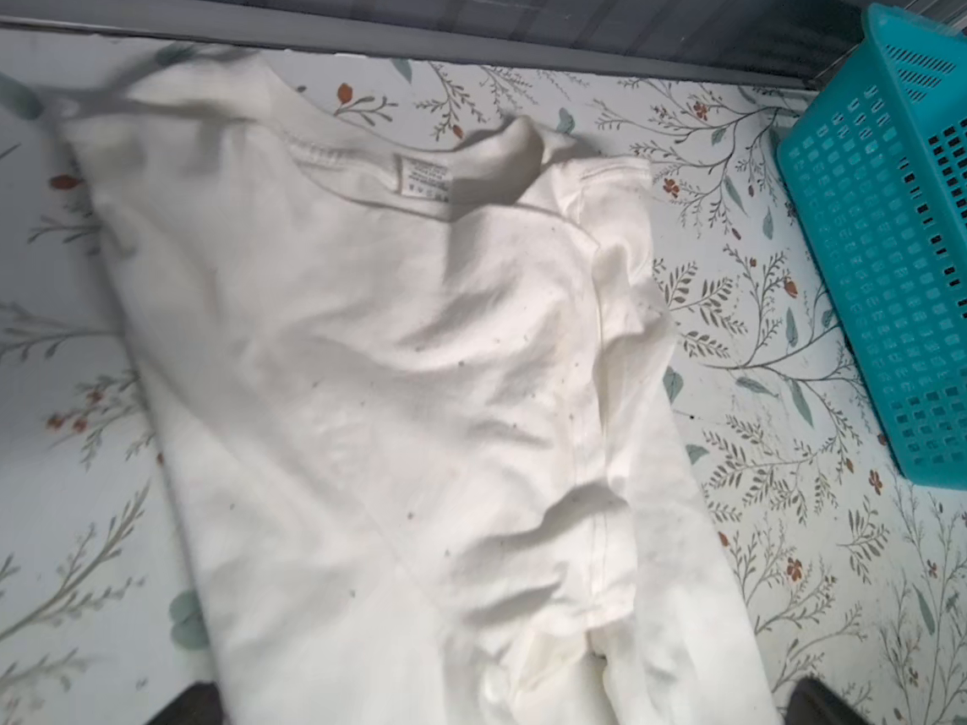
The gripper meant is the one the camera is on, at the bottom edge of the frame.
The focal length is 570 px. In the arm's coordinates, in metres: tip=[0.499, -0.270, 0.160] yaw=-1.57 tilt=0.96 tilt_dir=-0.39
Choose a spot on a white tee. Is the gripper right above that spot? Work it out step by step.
White tee: at (391, 425)
Where the gripper would land: (313, 678)
Offset right in the image ≈ 0.022 m
Offset up in the image ≈ 0.092 m
Image right, in the arm's axes = (cos(yaw), sin(yaw)) = (cos(-1.57), sin(-1.57)) = (0.001, -1.000)
Image up, in the arm's axes = (-sin(yaw), cos(yaw)) = (1.000, 0.001)
Move = offset right × image right + offset up × image up = 0.022 × (0.001, -1.000) + 0.092 × (1.000, 0.001) = (0.092, -0.022) m
New position = tip + move = (0.499, -0.270) + (0.092, -0.022) = (0.591, -0.292) m
Length of the move = √(0.092² + (-0.022)²) = 0.095 m
Lined up (within 0.02 m)? 0.095 ≥ 0.02, so no
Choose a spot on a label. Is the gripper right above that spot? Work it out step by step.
Label: at (425, 176)
Where the gripper would land: (313, 678)
Offset right in the image ≈ 0.029 m
Offset up in the image ≈ 0.217 m
Image right, in the arm's axes = (cos(yaw), sin(yaw)) = (cos(-1.57), sin(-1.57)) = (0.001, -1.000)
Image up, in the arm's axes = (-sin(yaw), cos(yaw)) = (1.000, 0.001)
Move = offset right × image right + offset up × image up = 0.029 × (0.001, -1.000) + 0.217 × (1.000, 0.001) = (0.217, -0.029) m
New position = tip + move = (0.499, -0.270) + (0.217, -0.029) = (0.716, -0.299) m
Length of the move = √(0.217² + (-0.029)²) = 0.219 m
Lined up (within 0.02 m)? 0.219 ≥ 0.02, so no
